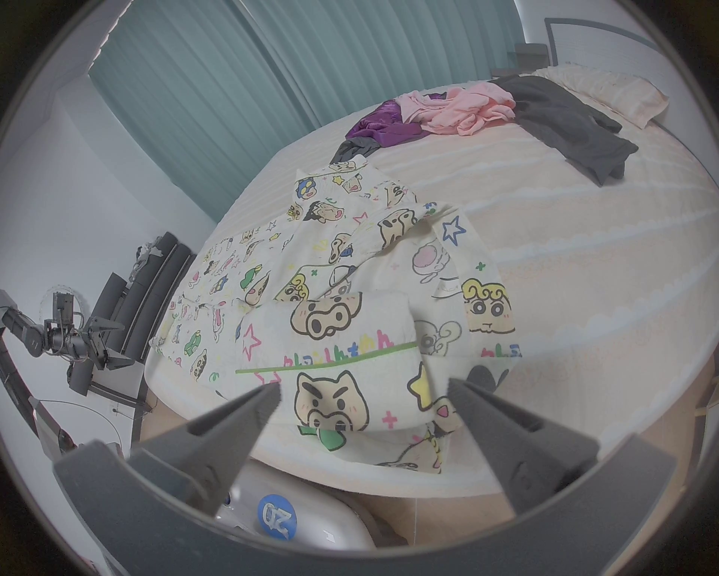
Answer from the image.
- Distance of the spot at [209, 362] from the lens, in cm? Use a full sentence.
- The depth of the spot at [209, 362] is 19.9cm.
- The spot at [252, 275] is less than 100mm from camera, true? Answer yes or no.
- no
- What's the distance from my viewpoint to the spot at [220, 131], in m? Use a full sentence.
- The spot at [220, 131] lies at roughly 1.129m from the camera.
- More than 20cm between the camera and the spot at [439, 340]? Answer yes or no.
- no
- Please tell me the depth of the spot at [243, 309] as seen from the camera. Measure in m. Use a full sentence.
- Relative to the camera, the spot at [243, 309] sits at a depth of 0.220m.
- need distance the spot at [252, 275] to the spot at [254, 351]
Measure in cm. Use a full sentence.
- The vector from the spot at [252, 275] to the spot at [254, 351] has a length of 16.8cm.
